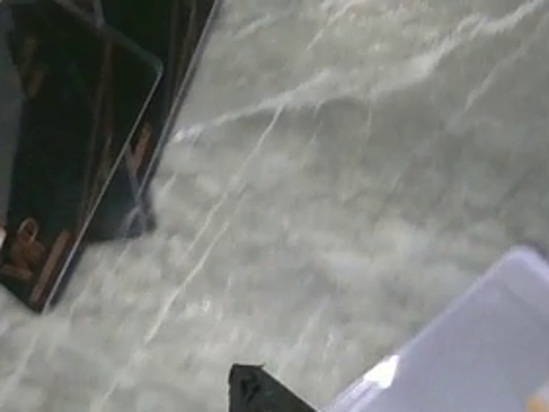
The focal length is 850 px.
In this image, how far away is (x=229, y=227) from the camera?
0.222 meters

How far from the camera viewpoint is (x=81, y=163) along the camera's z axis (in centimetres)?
23.0

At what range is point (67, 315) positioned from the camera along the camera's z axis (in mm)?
247

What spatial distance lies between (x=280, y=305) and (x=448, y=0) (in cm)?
8.1

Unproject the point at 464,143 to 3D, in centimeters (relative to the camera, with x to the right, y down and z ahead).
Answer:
(3.9, -1.3, 19.8)

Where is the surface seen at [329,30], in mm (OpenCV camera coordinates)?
(11, -40, 205)

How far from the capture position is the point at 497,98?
0.638 feet

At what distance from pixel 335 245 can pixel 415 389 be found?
0.129ft

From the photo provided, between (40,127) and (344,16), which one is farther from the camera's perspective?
(40,127)

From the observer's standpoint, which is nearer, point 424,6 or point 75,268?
point 424,6

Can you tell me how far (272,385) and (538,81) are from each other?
0.315 feet

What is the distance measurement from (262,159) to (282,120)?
0.011 metres

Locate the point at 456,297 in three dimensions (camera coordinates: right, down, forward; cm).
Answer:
(4.0, 2.1, 20.4)

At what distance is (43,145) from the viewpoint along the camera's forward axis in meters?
0.234

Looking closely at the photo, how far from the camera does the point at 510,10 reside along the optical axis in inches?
7.50

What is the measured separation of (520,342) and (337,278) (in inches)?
1.68

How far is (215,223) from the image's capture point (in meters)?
0.223

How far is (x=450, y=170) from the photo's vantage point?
200mm

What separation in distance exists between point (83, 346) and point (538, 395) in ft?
0.403

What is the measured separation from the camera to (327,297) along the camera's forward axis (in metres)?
0.216
